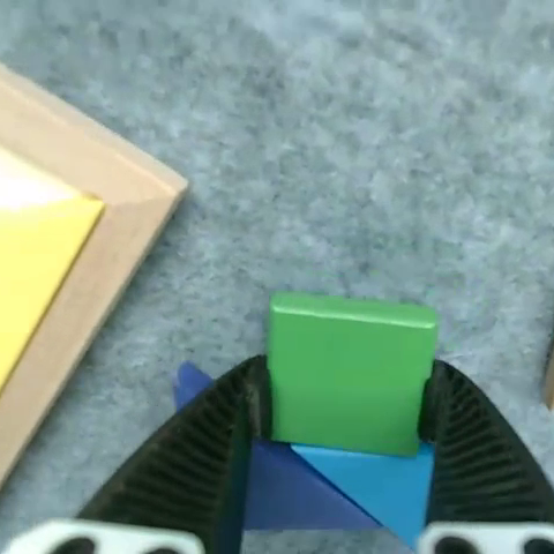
The green square less wide than 8 cm? Yes or no?
Yes.

how far away is the green square from the camera in this shot
Measure in cm.
10.9 cm.

